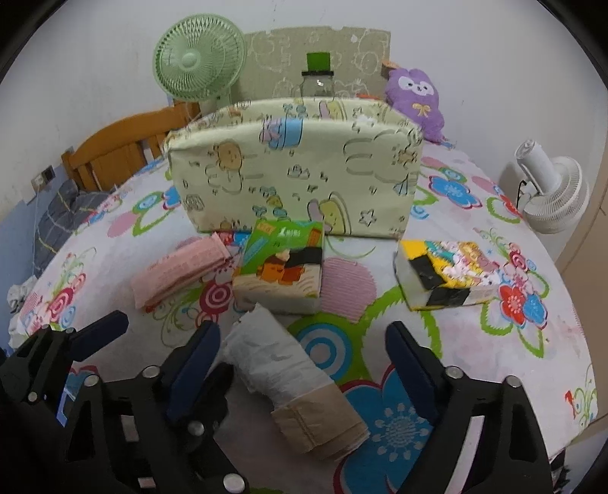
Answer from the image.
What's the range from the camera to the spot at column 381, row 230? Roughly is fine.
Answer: 7 inches
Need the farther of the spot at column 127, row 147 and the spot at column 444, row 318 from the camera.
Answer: the spot at column 127, row 147
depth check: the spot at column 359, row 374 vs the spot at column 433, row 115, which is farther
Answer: the spot at column 433, row 115
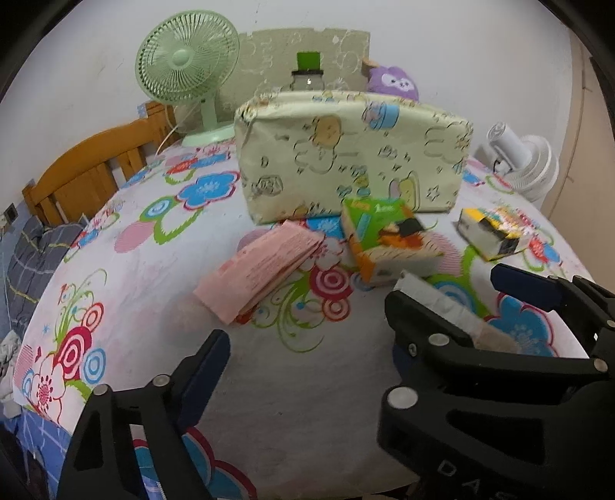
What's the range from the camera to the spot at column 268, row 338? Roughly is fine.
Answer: 5 inches
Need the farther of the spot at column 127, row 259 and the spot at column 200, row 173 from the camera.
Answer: the spot at column 200, row 173
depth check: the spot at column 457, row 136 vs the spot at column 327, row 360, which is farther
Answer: the spot at column 457, row 136
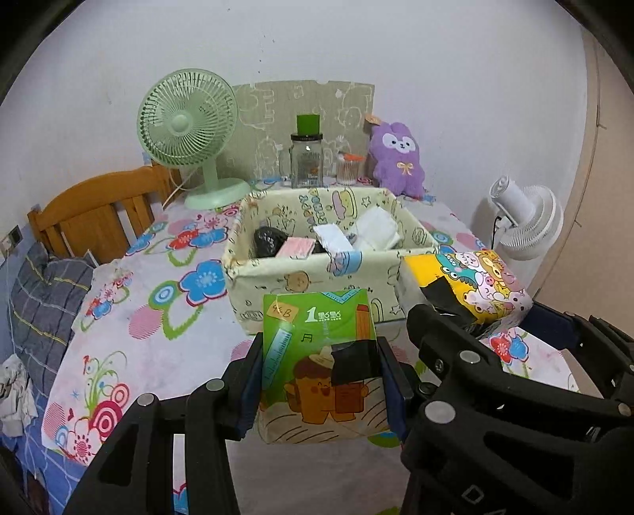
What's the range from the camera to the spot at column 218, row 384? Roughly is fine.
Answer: 3 inches
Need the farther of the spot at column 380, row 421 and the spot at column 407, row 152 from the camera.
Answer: the spot at column 407, row 152
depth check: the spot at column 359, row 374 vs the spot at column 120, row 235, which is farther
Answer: the spot at column 120, row 235
